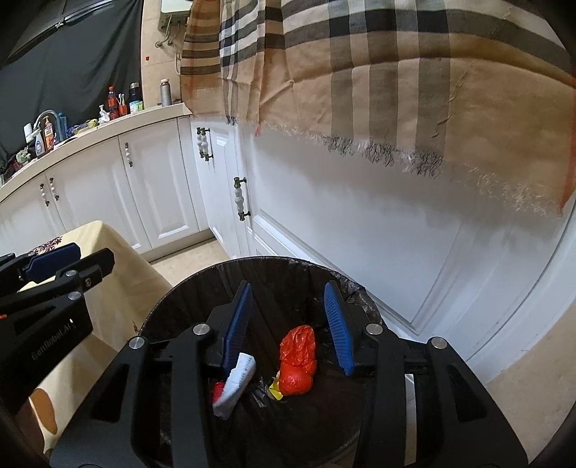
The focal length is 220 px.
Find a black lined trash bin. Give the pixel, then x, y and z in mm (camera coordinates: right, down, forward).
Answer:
(173, 306), at (-154, 98, 253)

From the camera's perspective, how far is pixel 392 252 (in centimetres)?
24.3

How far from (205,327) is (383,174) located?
0.713 feet

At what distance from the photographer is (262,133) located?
392 mm

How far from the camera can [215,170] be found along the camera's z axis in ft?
2.365

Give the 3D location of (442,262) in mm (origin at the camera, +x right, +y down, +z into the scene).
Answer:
(157, 32, 188)

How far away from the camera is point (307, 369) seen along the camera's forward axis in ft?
0.802

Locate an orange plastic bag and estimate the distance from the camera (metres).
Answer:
(297, 364), 0.250 metres

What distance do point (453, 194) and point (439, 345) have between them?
15.2 cm

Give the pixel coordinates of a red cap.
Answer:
(217, 392)

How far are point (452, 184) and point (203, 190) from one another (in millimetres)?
1055

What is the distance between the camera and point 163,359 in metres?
0.062

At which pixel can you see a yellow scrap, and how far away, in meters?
[275,391], 0.241 meters

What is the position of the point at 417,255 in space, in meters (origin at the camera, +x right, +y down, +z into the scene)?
(0.140, 0.025, 0.212)

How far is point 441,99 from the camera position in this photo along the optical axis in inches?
4.02

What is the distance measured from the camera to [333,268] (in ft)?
1.152

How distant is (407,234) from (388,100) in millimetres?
141

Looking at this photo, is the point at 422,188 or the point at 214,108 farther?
the point at 214,108

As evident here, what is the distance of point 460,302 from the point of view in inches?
6.91

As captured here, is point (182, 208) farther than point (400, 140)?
Yes
